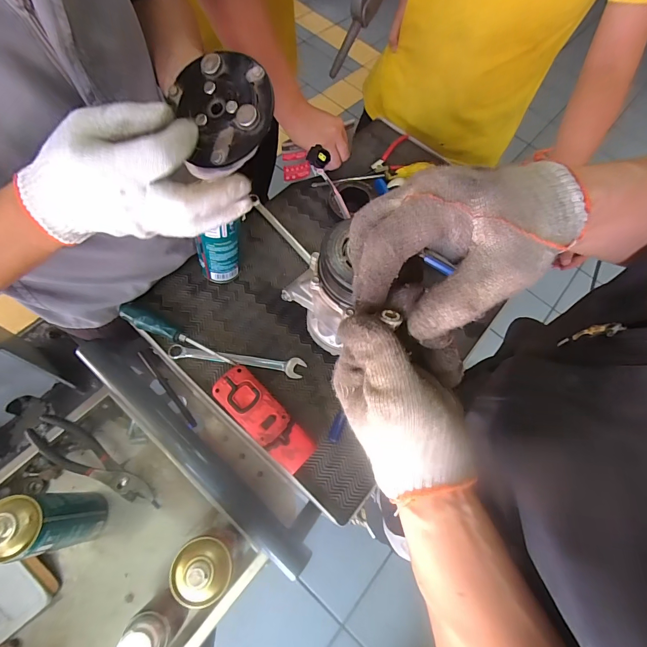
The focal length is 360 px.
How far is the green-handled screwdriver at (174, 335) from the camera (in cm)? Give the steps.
Edge pixels: (119, 309), (237, 364)
Actual span across the line of sight ≈ 19.2 cm
Span in the image = √((237 − 119)² + (364 − 309)²) = 130 px
Depth = focal length × actual span ÷ span in the image = 360 × 19.2 ÷ 130 = 53.2 cm
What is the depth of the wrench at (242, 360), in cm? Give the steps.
Edge pixels: (167, 351), (307, 366)
Actual span across the line of sight ≈ 21.3 cm
Span in the image = √((307 − 167)² + (366 − 351)²) = 141 px
Depth = focal length × actual span ÷ span in the image = 360 × 21.3 ÷ 141 = 54.4 cm
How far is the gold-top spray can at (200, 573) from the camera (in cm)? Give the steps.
Edge pixels: (204, 533), (204, 608)
Actual span across the line of sight ≈ 9.1 cm
Span in the image = 608 − 533 = 75 px
Depth = focal length × actual span ÷ span in the image = 360 × 9.1 ÷ 75 = 43.7 cm
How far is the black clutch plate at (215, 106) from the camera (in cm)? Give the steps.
Edge pixels: (220, 50), (220, 176)
Actual span across the line of sight ≈ 10.8 cm
Span in the image = 176 − 50 = 126 px
Depth = focal length × actual span ÷ span in the image = 360 × 10.8 ÷ 126 = 30.9 cm
